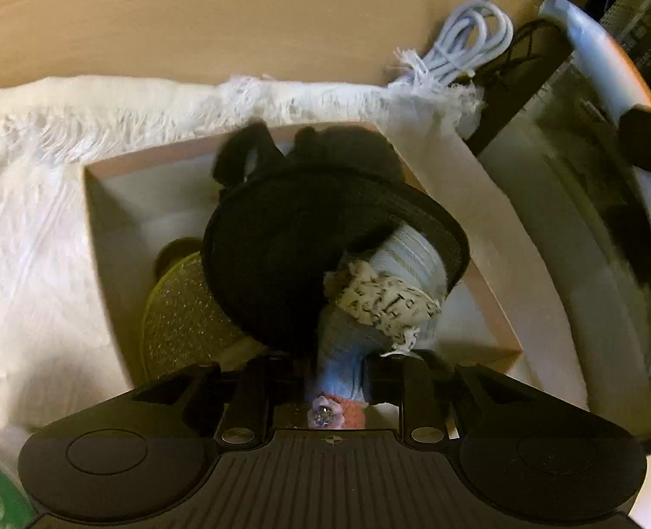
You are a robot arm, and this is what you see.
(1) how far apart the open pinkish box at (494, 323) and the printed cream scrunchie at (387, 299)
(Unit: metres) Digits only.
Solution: 0.115
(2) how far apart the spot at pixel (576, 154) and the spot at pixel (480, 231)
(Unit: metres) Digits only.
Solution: 0.122
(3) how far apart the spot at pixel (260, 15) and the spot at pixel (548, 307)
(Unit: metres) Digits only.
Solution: 0.304
